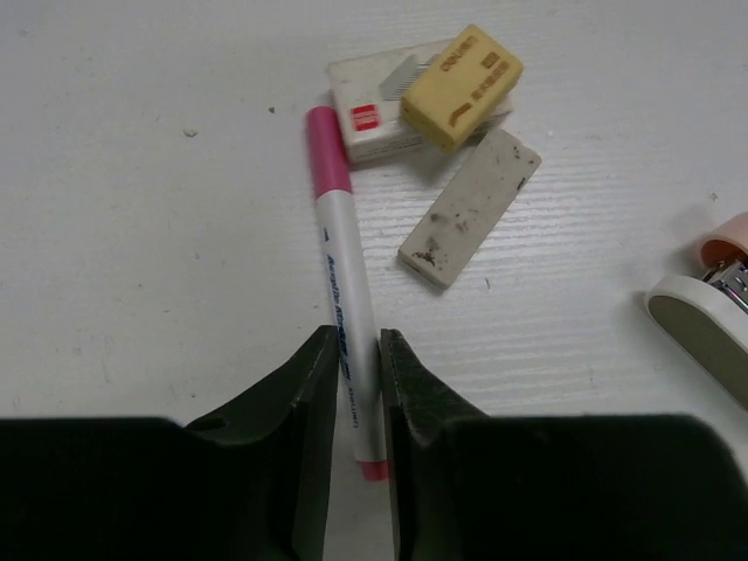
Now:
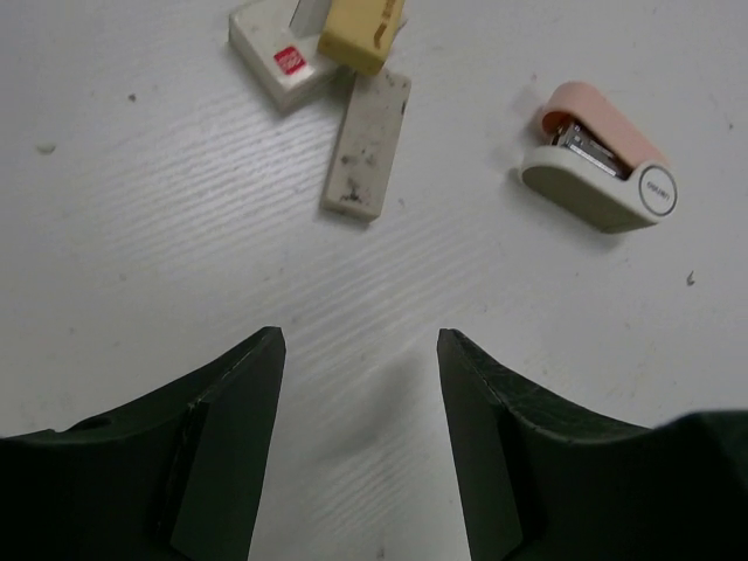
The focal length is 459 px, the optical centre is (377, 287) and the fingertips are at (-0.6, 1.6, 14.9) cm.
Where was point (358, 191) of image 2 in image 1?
[435, 252]
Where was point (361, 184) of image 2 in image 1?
[442, 247]
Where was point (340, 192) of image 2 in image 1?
[416, 247]
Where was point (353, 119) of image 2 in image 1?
[459, 181]
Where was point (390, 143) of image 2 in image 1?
[491, 215]
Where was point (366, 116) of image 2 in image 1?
[474, 181]
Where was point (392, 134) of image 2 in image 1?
[496, 207]
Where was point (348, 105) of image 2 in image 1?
[462, 166]
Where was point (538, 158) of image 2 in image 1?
[672, 287]
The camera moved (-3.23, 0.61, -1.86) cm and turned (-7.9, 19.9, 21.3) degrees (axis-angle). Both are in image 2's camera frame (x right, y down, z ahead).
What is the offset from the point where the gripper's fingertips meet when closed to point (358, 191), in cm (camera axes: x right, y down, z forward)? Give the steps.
Match in image 1: (435, 252)
Lens distortion: small
Without the rotation = (435, 252) rotated by (7.9, -19.9, -21.3) degrees = (247, 197)
Parallax in x = 247 - 358 = -111 px
Pixels from centre = 247 - 377 = -130 px
Depth = (focal length * move right - pixels from centre * move ahead) / parallax = (459 * (-3.23) - (-130) * (-1.86)) / (-111) = (-1482.57 - 241.8) / (-111) = -1724.37 / (-111) = 15.5 cm
Right of the camera = (x - centre x) * depth / focal length = (358 - 377) * 15.5 / 459 = -0.6 cm
Down from the camera = (y - centre y) * depth / focal length = (191 - 287) * 15.5 / 459 = -3.2 cm
From the fingertips = (right, down, depth) - fingertips = (-0.6, -3.2, 15.5) - (-0.6, 1.6, 14.9) = (0.0, -4.8, 0.6) cm
Between the fingers? no
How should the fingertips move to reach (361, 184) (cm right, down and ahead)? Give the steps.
Match in image 1: (442, 247)
Lens distortion: small
Without the rotation = (442, 247) rotated by (7.9, -19.9, -21.3) degrees = (252, 190)
Parallax in x = 252 - 361 = -109 px
Pixels from centre = 252 - 377 = -125 px
Depth = (focal length * move right - pixels from centre * move ahead) / parallax = (459 * (-3.23) - (-125) * (-1.86)) / (-109) = (-1482.57 - 232.5) / (-109) = -1715.07 / (-109) = 15.7 cm
Right of the camera = (x - centre x) * depth / focal length = (361 - 377) * 15.7 / 459 = -0.5 cm
Down from the camera = (y - centre y) * depth / focal length = (184 - 287) * 15.7 / 459 = -3.5 cm
From the fingertips = (right, down, depth) - fingertips = (-0.5, -3.5, 15.7) - (-0.6, 1.6, 14.9) = (0.1, -5.1, 0.8) cm
Between the fingers? no
